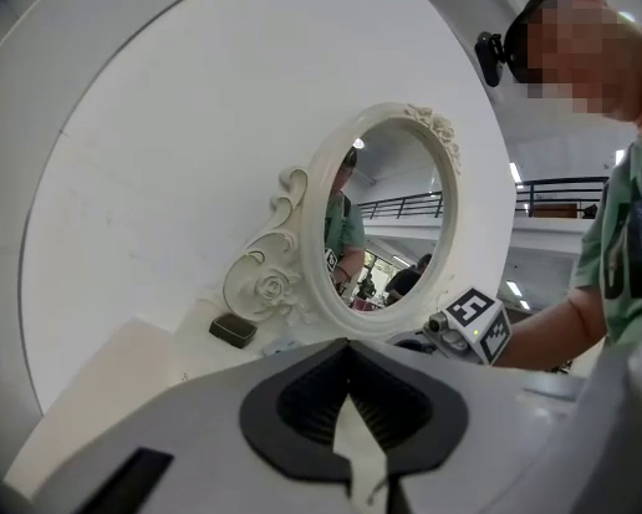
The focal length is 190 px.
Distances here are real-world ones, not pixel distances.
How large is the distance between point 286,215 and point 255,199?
78mm

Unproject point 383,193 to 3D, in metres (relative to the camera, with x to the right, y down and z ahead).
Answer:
(0.174, -0.178, 0.488)

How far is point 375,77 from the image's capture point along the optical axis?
0.39m

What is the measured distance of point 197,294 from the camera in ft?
1.14

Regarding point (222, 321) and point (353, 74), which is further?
point (353, 74)

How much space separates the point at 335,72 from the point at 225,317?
2.022 ft

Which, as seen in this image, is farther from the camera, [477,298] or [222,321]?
[222,321]

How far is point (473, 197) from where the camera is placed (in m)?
0.59

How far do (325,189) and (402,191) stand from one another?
0.29 metres

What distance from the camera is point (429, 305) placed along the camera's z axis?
554 mm

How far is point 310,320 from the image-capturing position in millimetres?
409

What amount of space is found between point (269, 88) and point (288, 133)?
12.1 cm

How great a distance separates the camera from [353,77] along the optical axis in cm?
37.5

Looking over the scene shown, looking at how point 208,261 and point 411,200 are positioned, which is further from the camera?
point 411,200

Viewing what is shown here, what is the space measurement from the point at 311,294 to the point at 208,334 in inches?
8.10

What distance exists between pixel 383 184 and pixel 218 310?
50.0 centimetres

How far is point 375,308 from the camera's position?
508mm

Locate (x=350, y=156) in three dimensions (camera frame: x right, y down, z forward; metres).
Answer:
(0.065, -0.238, 0.402)

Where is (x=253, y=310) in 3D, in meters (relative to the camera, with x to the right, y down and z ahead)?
(-0.132, 0.104, 0.353)

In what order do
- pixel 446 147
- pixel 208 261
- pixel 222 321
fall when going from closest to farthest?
1. pixel 222 321
2. pixel 208 261
3. pixel 446 147

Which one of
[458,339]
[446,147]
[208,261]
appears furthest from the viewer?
[446,147]

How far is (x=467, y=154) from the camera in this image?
0.56 meters

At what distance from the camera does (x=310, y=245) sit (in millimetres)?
370
